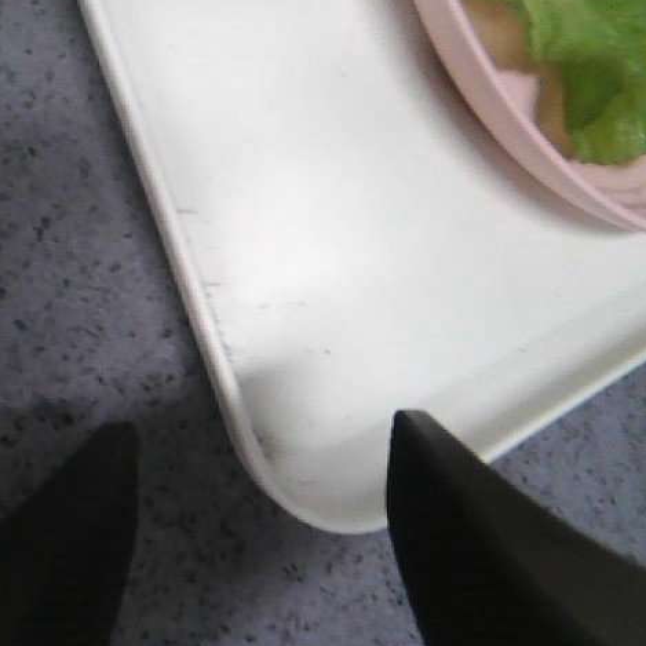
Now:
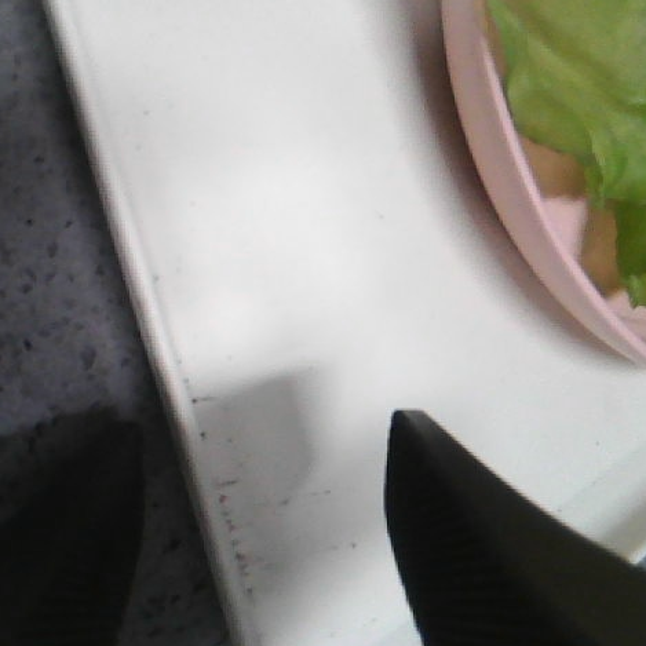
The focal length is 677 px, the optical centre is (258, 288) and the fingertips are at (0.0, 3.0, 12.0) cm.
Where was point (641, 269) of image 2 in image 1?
[582, 122]
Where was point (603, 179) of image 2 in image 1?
[539, 38]
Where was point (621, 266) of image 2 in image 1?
[567, 123]
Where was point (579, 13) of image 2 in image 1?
out of view
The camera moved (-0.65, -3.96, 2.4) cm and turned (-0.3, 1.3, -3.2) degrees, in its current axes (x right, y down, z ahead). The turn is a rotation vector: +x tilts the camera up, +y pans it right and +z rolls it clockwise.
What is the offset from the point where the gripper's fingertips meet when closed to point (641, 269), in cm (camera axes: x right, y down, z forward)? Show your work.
In image 1: (582, 122)
Lens distortion: small
Corrected for the turn = (582, 122) rotated by (0.3, -1.3, 3.2) degrees = (572, 138)
Disparity in y = 138 − 269 = -131 px
Pixels from centre = 138 − 288 = -150 px
Depth = (focal length × move down − pixels from centre × move ahead) ÷ disparity = (677 × (-3.96) − (-150) × 2.4) ÷ (-131) = (-2680.92 − (-360)) ÷ (-131) = -2320.92 ÷ (-131) = 17.7 cm
Right of the camera = (x − centre x) × depth ÷ focal length = (641 − 258) × 17.7 ÷ 677 = 10.0 cm
Down from the camera = (y − centre y) × depth ÷ focal length = (269 − 288) × 17.7 ÷ 677 = -0.5 cm
From the fingertips = (right, down, depth) − fingertips = (10.0, -0.5, 17.7) − (0.0, 3.0, 12.0) = (10.0, -3.5, 5.7) cm
Would closing now pinch that exact spot? no
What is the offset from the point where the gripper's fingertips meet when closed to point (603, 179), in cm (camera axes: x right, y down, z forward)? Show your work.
In image 1: (539, 38)
Lens distortion: small
Corrected for the turn = (539, 38) rotated by (0.3, -1.3, 3.2) degrees = (535, 52)
Disparity in y = 52 − 179 = -127 px
Pixels from centre = 52 − 288 = -236 px
Depth = (focal length × move down − pixels from centre × move ahead) ÷ disparity = (677 × (-3.96) − (-236) × 2.4) ÷ (-127) = (-2680.92 − (-566.4)) ÷ (-127) = -2114.52 ÷ (-127) = 16.6 cm
Right of the camera = (x − centre x) × depth ÷ focal length = (603 − 258) × 16.6 ÷ 677 = 8.5 cm
Down from the camera = (y − centre y) × depth ÷ focal length = (179 − 288) × 16.6 ÷ 677 = -2.7 cm
From the fingertips = (right, down, depth) − fingertips = (8.5, -2.7, 16.6) − (0.0, 3.0, 12.0) = (8.5, -5.7, 4.6) cm
Would closing now pinch that exact spot? no
